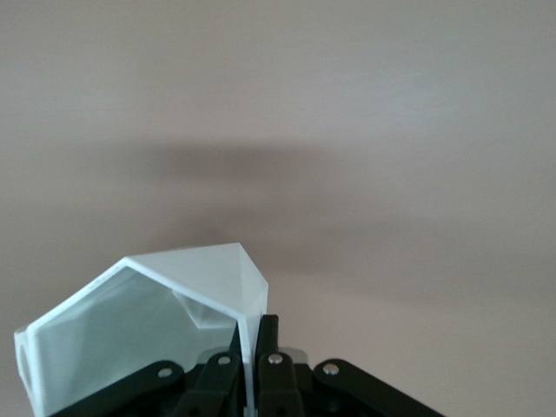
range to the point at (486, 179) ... 10 inches
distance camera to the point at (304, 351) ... 13 inches
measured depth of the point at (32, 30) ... 11 inches
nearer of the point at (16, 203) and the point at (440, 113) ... the point at (440, 113)
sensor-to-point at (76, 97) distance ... 11 inches
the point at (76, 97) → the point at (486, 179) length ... 14 inches
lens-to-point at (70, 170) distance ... 12 inches
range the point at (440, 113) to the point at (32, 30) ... 13 inches
